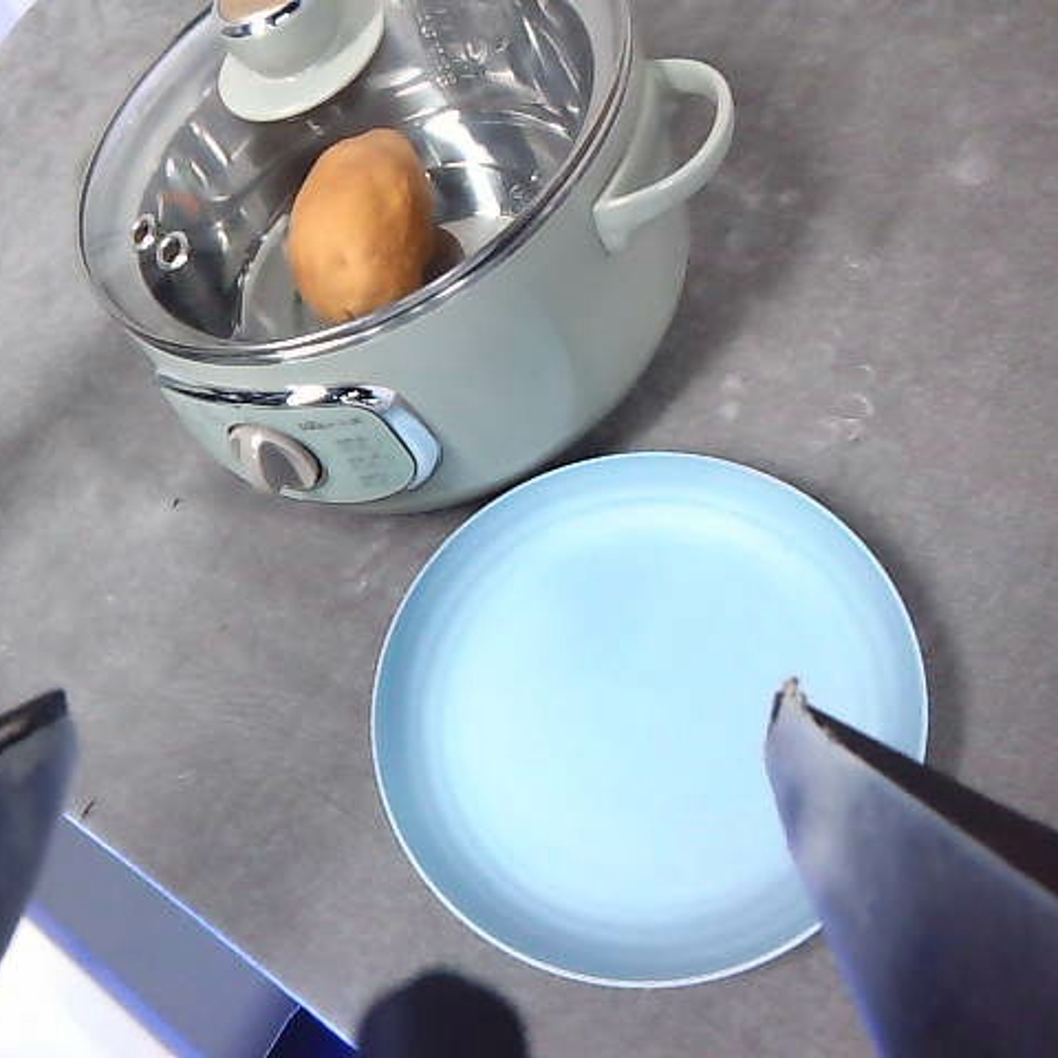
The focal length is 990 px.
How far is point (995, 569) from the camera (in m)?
0.358
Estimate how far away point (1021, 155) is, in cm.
42.9
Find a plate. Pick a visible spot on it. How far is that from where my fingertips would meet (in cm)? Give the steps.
Where the fingertips would meet: pixel (424, 717), depth ≈ 13.4 cm
Plate: pixel (653, 706), depth ≈ 37.7 cm
Ahead = object depth - fingertip depth = 37.7 - 13.4 = 24.3 cm
Right of the fingertips ≈ 8.6 cm
Down from the fingertips ≈ 4.3 cm
Straight-line distance = sqrt(ahead^2 + right^2 + down^2) = sqrt(24.3^2 + 8.6^2 + 4.3^2) = 26.1 cm
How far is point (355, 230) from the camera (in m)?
0.414
